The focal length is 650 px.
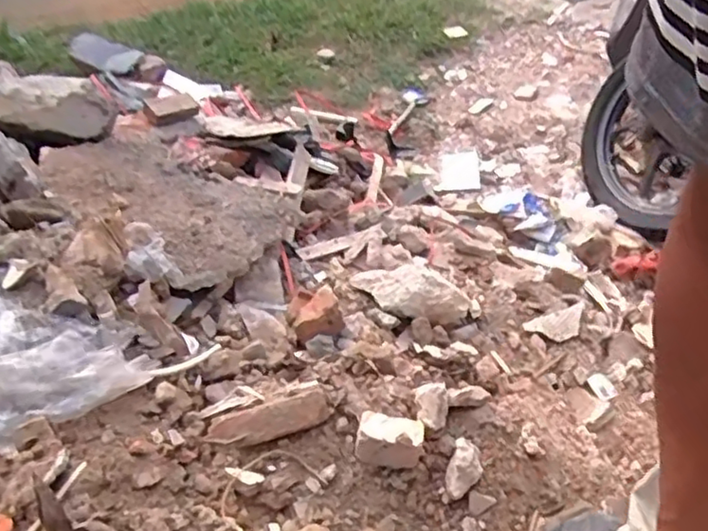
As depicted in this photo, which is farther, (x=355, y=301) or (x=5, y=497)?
(x=355, y=301)

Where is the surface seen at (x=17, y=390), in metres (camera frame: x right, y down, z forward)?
(-0.386, 0.143, 0.740)

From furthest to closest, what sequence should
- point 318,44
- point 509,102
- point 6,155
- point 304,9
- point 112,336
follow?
point 304,9
point 318,44
point 509,102
point 6,155
point 112,336

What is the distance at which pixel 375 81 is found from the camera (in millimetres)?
2048

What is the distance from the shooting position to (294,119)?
185.9 cm

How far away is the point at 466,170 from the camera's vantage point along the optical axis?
1.672 meters

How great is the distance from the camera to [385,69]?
6.882 ft

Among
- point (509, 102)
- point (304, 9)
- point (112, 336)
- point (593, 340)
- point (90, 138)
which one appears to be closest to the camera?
point (112, 336)

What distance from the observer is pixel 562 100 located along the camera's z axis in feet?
6.289

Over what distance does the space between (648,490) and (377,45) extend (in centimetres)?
169.7

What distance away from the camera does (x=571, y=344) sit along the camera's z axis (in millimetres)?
1178

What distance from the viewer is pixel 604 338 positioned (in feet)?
3.885

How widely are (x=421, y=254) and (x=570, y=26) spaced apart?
5.037 feet

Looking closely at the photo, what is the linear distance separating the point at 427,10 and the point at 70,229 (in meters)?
1.863

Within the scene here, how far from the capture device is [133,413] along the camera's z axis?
803mm

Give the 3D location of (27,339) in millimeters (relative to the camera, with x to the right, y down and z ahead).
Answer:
(-387, 88, 763)

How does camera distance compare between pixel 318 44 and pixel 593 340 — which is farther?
pixel 318 44

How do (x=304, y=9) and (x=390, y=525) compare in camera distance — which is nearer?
(x=390, y=525)

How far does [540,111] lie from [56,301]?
1.504m

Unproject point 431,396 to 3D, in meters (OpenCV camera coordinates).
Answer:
(0.108, 0.182, 0.895)

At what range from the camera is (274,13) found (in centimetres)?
239.3

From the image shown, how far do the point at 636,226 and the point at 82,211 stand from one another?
1.172 metres

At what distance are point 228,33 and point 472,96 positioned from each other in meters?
0.902
